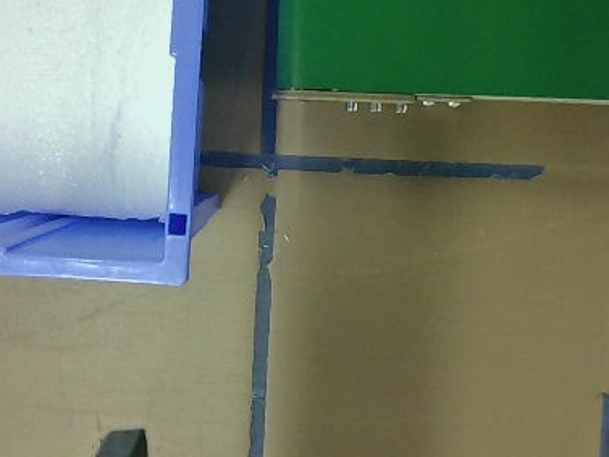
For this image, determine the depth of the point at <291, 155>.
Approximately 49.2 centimeters
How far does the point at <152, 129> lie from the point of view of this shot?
Approximately 45.4 centimeters
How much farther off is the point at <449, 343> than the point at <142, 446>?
Approximately 36.2 centimeters
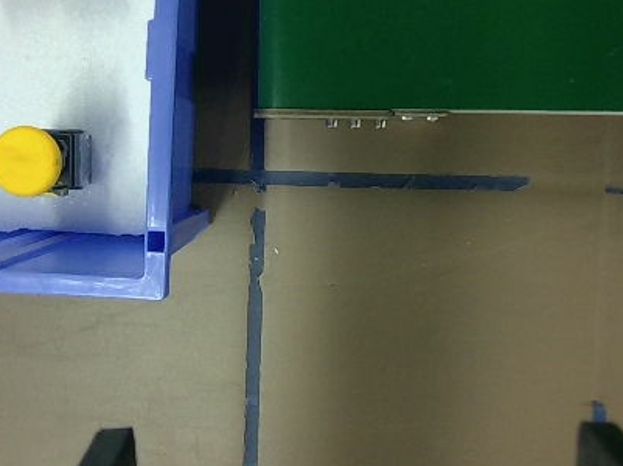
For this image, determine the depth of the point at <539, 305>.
Approximately 50.1 centimeters
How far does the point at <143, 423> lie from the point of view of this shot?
Approximately 50.8 centimeters
